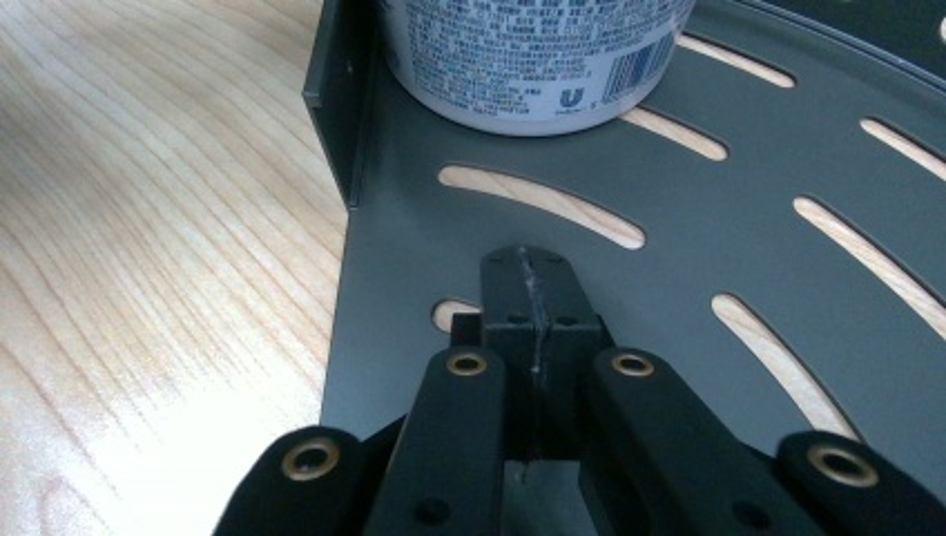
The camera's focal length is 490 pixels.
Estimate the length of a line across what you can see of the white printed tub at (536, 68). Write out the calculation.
Actual size ≈ 7.5 cm
Edges: (391, 68), (663, 68)
Apparent size = 663 − 391 = 272 px
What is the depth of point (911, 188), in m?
0.13
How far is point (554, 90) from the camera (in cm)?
12.0
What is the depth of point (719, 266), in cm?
11.9
